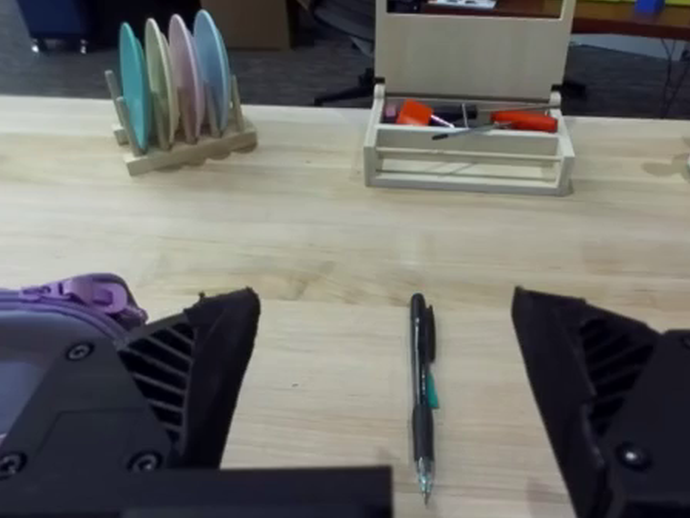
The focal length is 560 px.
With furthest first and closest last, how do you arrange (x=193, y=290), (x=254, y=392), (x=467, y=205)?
(x=467, y=205)
(x=193, y=290)
(x=254, y=392)

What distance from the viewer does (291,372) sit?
36.1 centimetres

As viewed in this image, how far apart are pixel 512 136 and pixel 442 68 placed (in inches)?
4.14

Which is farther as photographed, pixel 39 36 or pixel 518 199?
pixel 39 36

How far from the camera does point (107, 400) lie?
0.415 feet

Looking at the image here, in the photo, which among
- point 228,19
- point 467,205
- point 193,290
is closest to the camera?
point 193,290

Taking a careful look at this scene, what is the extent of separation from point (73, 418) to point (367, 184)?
419 mm

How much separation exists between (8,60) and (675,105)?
3467 millimetres

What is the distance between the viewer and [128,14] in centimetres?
334.8

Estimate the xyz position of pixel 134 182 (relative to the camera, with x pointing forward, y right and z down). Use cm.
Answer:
(54.0, -19.5, -7.1)

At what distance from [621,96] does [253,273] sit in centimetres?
277.1

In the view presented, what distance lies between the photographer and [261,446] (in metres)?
0.323

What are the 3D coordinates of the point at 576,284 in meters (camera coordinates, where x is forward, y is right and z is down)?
(0.409, 0.173, 0.019)

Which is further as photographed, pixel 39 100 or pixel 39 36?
pixel 39 36

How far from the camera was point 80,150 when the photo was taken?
0.594 metres

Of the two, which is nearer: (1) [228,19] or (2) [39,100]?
(2) [39,100]

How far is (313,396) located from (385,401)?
0.145ft

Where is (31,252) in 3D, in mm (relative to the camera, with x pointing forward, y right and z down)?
(468, -249, -6)

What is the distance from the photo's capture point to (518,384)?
34.4 centimetres

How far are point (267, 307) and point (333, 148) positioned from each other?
9.03 inches

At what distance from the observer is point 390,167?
1.709 feet

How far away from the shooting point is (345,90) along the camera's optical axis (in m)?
2.632

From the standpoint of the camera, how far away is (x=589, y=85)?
278.2 centimetres
